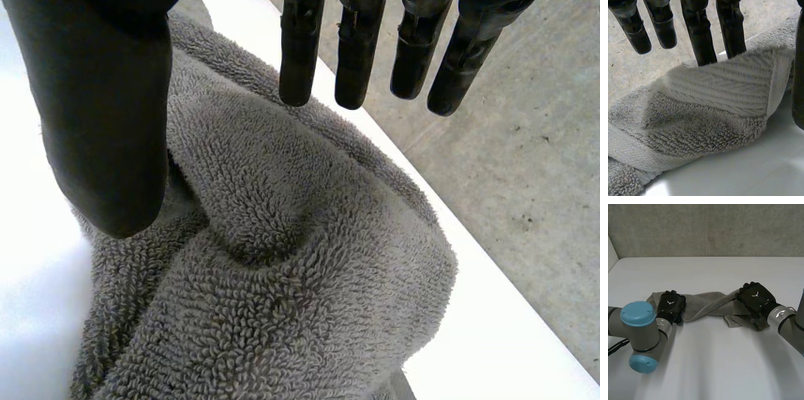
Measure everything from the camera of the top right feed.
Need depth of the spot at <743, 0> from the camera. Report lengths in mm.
Approximately 644 mm.
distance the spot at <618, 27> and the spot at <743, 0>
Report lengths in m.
They're about 0.373 m apart.
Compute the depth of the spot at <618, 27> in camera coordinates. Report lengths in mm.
562 mm or so.
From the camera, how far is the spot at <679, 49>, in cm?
That's 61.5 cm.
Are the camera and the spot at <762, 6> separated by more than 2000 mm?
no
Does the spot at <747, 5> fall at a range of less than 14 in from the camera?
no
